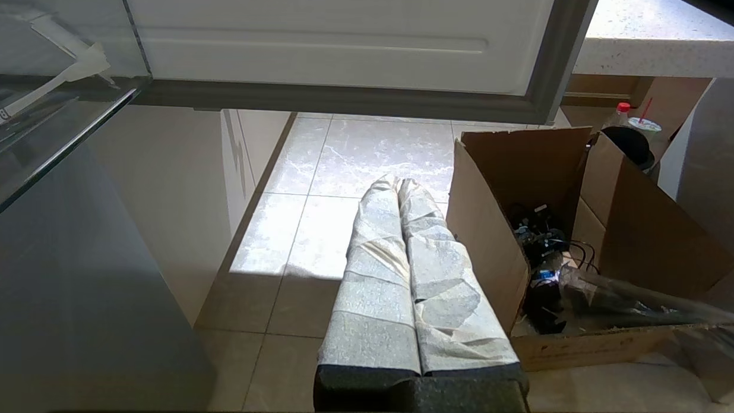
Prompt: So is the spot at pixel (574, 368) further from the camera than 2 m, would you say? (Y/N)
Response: N

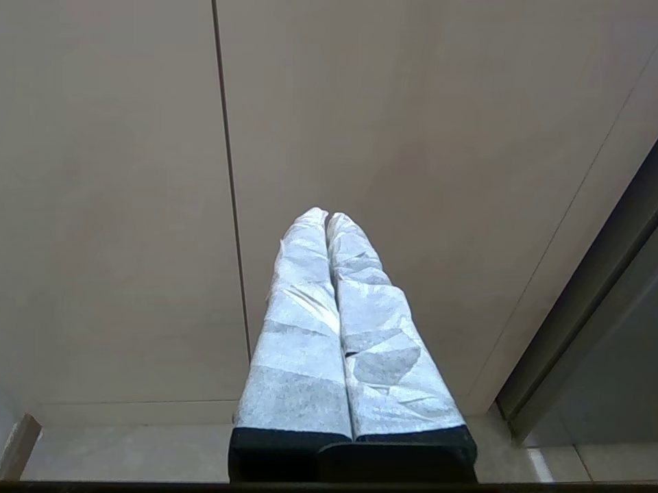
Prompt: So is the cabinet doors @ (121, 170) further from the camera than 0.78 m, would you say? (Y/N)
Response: N

